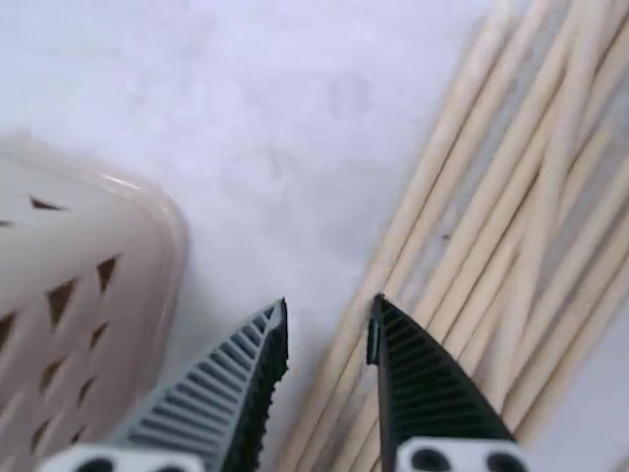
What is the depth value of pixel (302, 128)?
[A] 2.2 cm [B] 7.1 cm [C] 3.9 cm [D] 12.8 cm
D
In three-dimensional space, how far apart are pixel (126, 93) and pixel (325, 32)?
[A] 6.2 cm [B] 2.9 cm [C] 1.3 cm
A
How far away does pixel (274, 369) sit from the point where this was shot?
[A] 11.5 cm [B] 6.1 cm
A
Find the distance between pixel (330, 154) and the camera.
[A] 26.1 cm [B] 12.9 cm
B
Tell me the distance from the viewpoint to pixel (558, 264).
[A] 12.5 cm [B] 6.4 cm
A
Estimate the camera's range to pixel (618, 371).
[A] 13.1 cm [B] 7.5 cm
A
